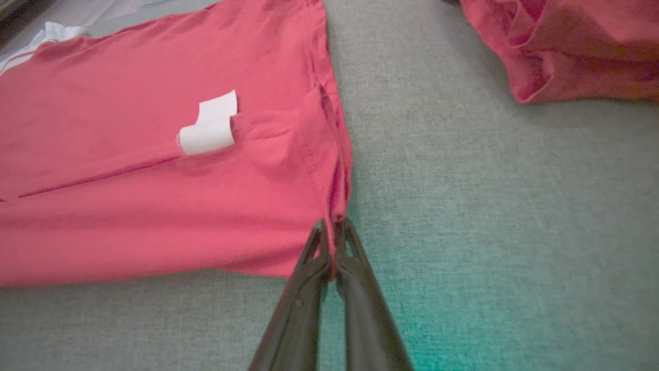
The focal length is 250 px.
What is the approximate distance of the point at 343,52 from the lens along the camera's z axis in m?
0.178

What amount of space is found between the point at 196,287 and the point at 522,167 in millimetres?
164

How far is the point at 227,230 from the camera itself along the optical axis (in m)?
0.127

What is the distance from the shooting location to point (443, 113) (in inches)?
5.55

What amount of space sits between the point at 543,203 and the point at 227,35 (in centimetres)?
23.7

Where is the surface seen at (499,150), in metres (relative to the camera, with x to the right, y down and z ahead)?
(0.085, -0.028, 0.126)

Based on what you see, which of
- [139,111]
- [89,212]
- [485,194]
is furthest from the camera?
[139,111]

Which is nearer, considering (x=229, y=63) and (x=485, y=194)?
(x=485, y=194)

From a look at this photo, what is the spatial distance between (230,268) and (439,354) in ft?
0.314

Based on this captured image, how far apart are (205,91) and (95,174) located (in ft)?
0.277

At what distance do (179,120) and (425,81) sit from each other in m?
0.157

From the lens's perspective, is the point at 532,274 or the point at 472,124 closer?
the point at 532,274

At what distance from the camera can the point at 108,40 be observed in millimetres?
219

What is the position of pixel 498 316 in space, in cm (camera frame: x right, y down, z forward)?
(6.5, 4.3, 9.7)

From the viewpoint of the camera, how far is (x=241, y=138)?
14.8 cm

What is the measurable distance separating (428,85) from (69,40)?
1.060 feet

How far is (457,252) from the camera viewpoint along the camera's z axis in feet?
0.355

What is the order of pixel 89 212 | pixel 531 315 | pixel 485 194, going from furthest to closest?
pixel 89 212, pixel 485 194, pixel 531 315

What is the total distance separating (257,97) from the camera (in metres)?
0.162

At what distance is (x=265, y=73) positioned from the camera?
0.170 metres

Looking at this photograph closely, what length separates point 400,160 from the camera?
0.131m

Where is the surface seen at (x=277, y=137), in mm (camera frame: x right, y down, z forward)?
(-29, -39, 143)
